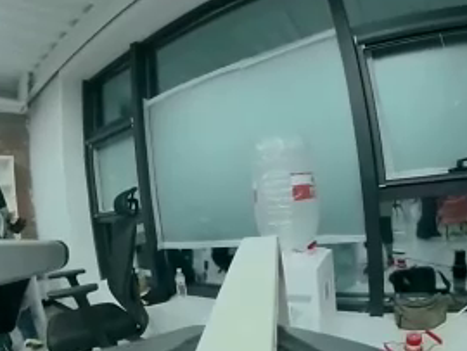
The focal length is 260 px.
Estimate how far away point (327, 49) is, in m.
1.37
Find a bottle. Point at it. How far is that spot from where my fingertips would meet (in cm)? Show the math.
Where the fingertips would meet: at (230, 318), depth ≈ 10.7 cm
Bottle: at (284, 191), depth ≈ 93.9 cm
Forward = object depth − fingertip depth = 93.9 − 10.7 = 83.2 cm
Right of the fingertips ≈ 14.6 cm
Down from the fingertips ≈ -7.1 cm
Straight-line distance = √(forward² + right² + down²) = √(83.2² + 14.6² + (-7.1)²) = 84.8 cm
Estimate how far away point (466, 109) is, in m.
1.05
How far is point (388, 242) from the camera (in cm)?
142.2
